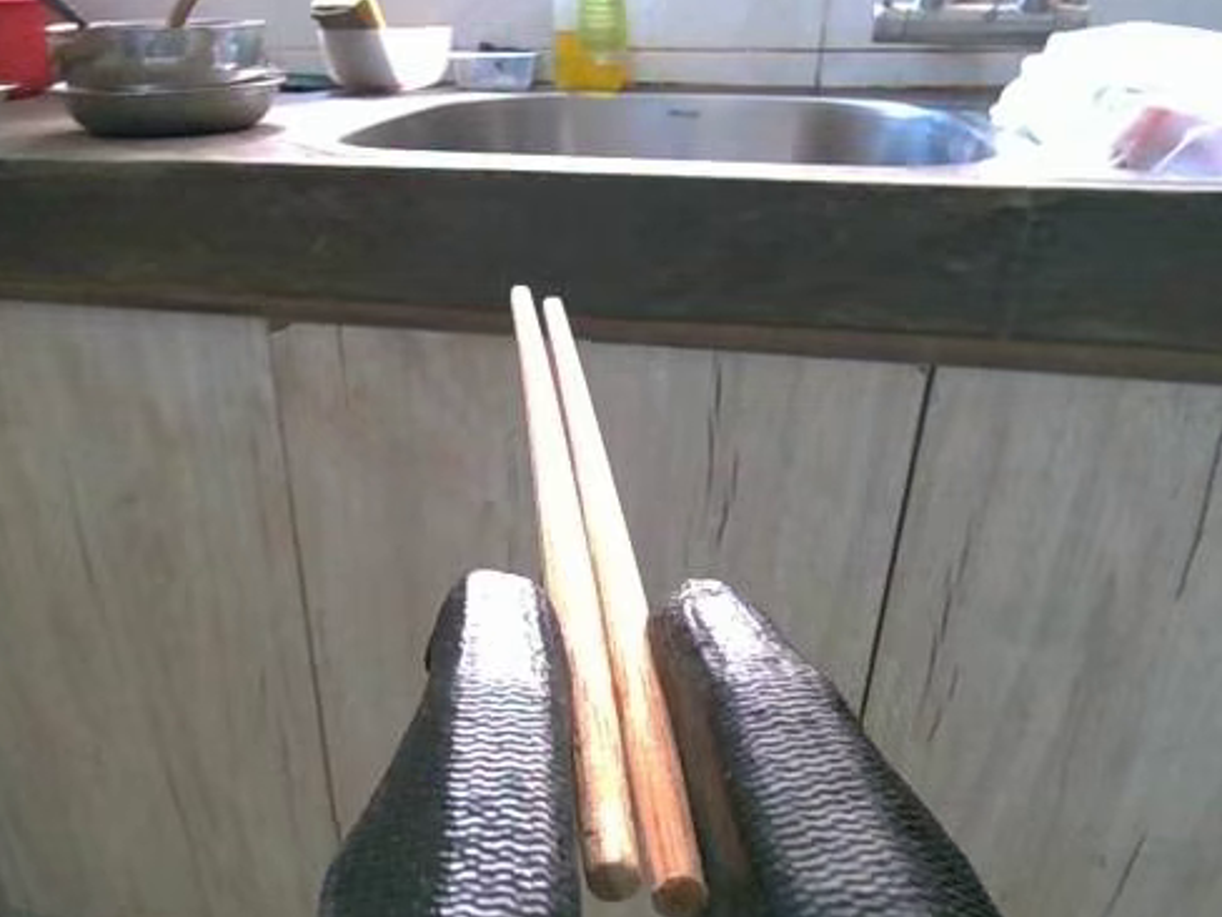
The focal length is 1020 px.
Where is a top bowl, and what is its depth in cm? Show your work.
Location: (214, 51)
Endpoints: (56, 57), (261, 52)
Apparent span = sqrt((261 - 56)^2 + (57 - 52)^2) = 205 px
Real span: about 13.2 cm
Depth = focal length * real span / apparent span = 1020 * 13.2 / 205 = 65.7 cm
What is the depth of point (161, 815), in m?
0.91
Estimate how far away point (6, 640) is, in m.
0.85
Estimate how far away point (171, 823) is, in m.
0.92
